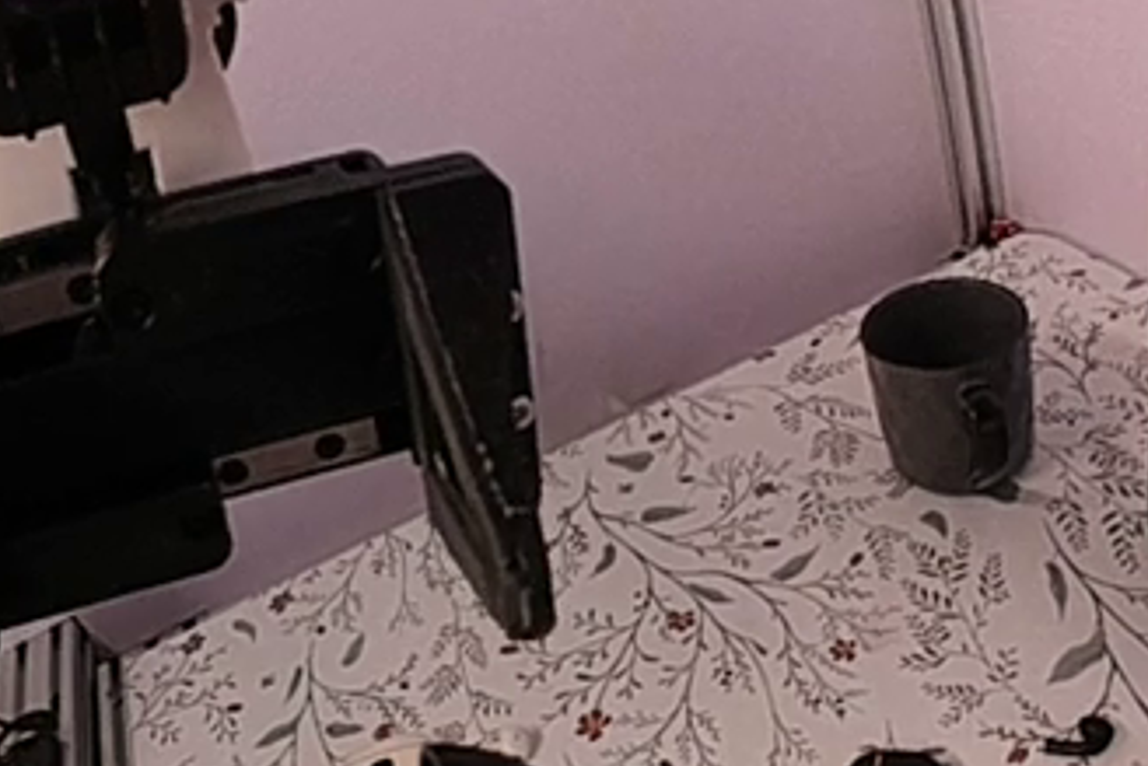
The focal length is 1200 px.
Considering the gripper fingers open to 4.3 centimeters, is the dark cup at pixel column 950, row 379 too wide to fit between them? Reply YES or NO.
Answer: YES.
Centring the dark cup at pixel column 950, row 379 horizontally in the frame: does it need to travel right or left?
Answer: Left.
